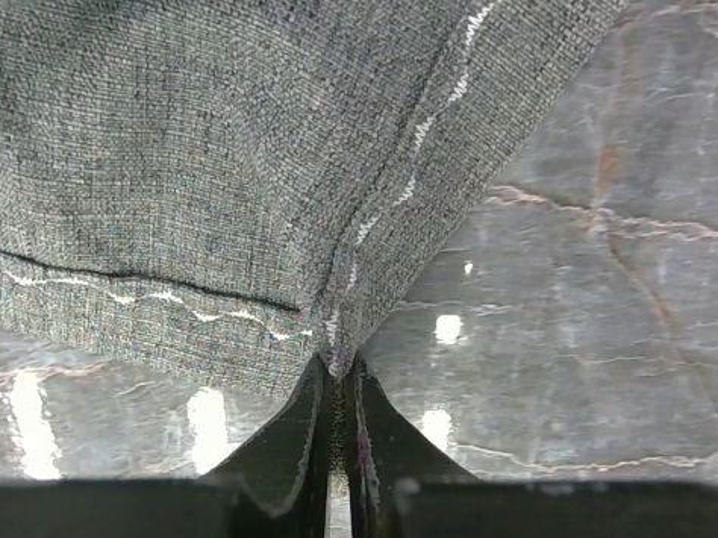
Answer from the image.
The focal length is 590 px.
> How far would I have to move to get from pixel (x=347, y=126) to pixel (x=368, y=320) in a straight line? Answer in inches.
Approximately 1.8 inches
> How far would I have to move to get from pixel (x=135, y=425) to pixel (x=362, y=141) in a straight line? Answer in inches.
Approximately 4.0 inches
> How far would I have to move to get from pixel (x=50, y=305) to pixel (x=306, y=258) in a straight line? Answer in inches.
Approximately 2.6 inches
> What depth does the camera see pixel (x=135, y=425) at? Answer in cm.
Approximately 16.3 centimetres
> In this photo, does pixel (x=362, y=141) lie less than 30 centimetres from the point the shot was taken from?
Yes
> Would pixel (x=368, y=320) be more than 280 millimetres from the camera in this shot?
No
